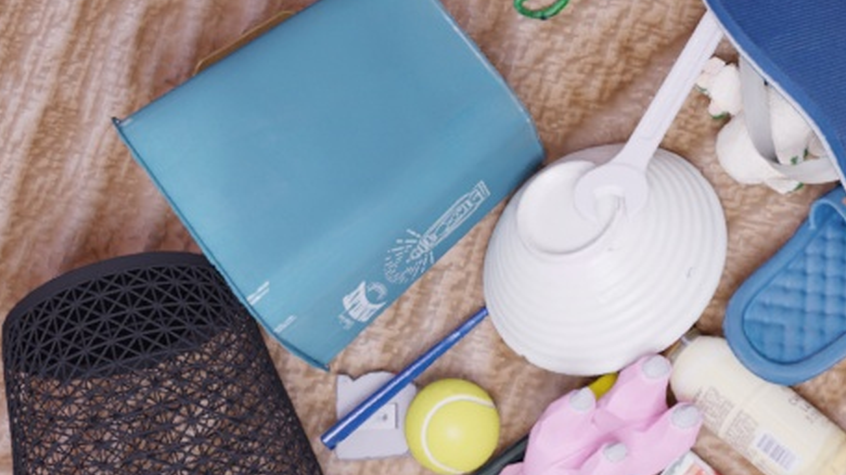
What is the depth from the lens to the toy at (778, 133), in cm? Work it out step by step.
Edge pixels: (715, 58), (788, 192)
Real size across the view: about 10.4 cm
Apparent size = sqrt((788 - 715)^2 + (192 - 58)^2) = 153 px
Focal length: about 1700 px
Depth = focal length * real size / apparent size = 1700 * 10.4 / 153 = 115.6 cm
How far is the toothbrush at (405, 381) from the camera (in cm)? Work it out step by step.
Edge pixels: (323, 445), (487, 309)
Real size across the view: about 14.8 cm
Apparent size = sqrt((487 - 323)^2 + (445 - 309)^2) = 213 px
Depth = focal length * real size / apparent size = 1700 * 14.8 / 213 = 118.1 cm
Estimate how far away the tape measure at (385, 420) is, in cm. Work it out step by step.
Edge pixels: (376, 370), (376, 459)
Real size across the view: about 6.3 cm
Apparent size = 459 - 370 = 89 px
Depth = focal length * real size / apparent size = 1700 * 6.3 / 89 = 120.3 cm
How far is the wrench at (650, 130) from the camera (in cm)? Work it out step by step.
Edge pixels: (724, 32), (586, 217)
Real size across the view: about 15.6 cm
Apparent size = sqrt((724 - 586)^2 + (217 - 32)^2) = 231 px
Depth = focal length * real size / apparent size = 1700 * 15.6 / 231 = 114.8 cm
